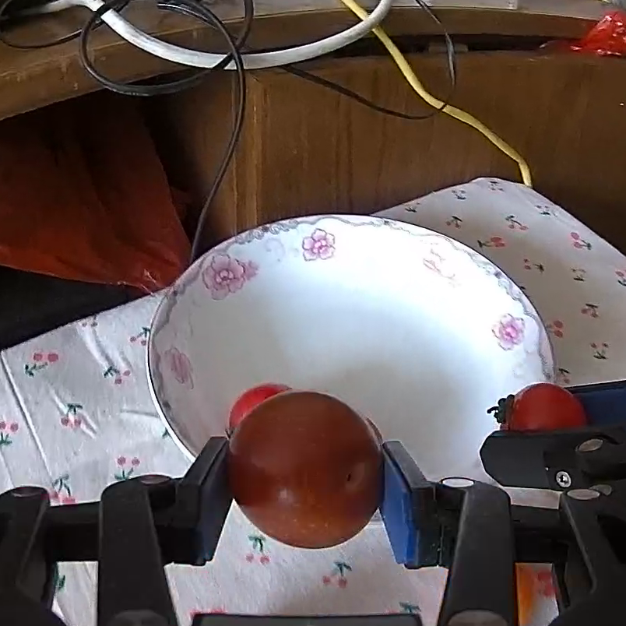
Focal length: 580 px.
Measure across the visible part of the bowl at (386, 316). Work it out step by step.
Real size ≈ 18.1 cm
Opposite edges: (152, 323), (553, 362)
Apparent size = √((553 − 152)² + (362 − 323)²) = 403 px
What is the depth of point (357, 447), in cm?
13.4
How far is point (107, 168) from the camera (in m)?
0.432
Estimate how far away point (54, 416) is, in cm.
24.7
